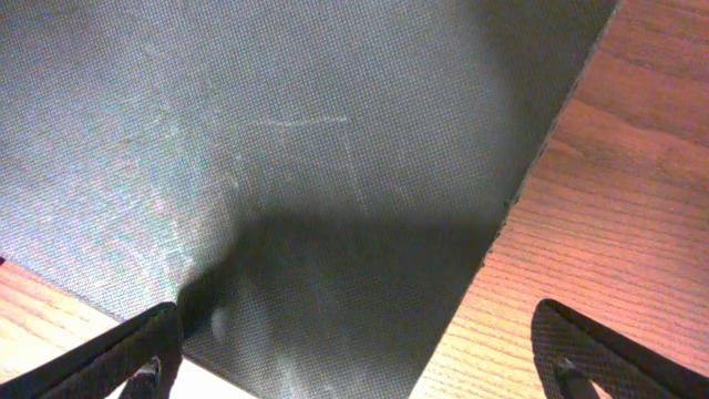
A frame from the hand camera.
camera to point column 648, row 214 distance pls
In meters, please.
0.162 meters
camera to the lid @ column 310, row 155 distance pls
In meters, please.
0.097 meters
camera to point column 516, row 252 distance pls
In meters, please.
0.168 meters
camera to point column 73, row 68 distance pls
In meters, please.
0.101 meters
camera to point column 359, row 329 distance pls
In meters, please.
0.096 meters
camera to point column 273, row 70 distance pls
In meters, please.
0.098 meters
